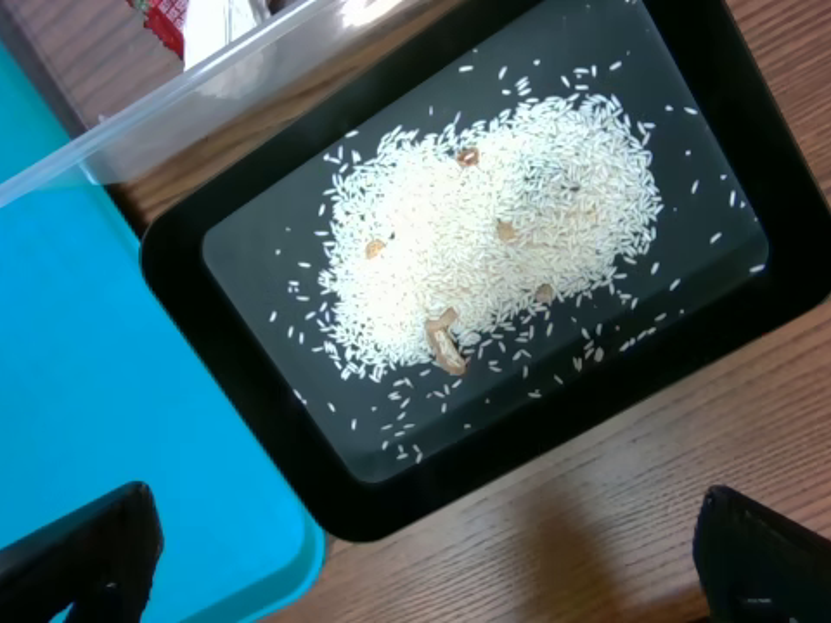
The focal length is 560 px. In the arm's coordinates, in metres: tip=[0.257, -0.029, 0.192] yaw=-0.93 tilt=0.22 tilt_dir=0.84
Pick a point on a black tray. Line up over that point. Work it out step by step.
Black tray: at (215, 269)
Where the gripper would land: (443, 294)
Offset right in the picture ≈ -0.122 m
Offset up in the picture ≈ 0.011 m
Picture right, in the arm's axes = (cos(yaw), sin(yaw)) = (cos(-0.93), sin(-0.93)) = (0.598, -0.802)
Picture up, in the arm's axes = (-sin(yaw), cos(yaw)) = (0.802, 0.598)
Move = offset right × picture right + offset up × picture up = -0.122 × (0.598, -0.802) + 0.011 × (0.802, 0.598) = (-0.064, 0.104) m
New position = tip + move = (0.257, -0.029) + (-0.064, 0.104) = (0.193, 0.075) m
Distance to move = √((-0.064)² + 0.104²) = 0.122 m
Already lined up (within 0.02 m)? 0.122 ≥ 0.02, so no
